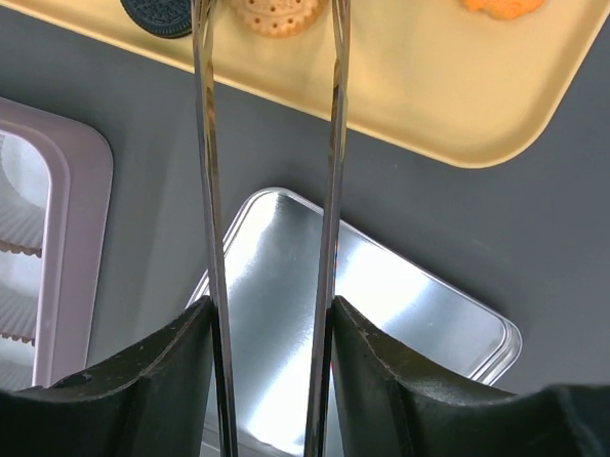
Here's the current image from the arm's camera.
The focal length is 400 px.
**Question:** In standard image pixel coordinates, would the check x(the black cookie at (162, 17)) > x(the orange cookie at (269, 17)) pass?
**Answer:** no

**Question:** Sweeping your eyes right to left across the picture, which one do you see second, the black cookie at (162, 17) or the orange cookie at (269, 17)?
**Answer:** the black cookie

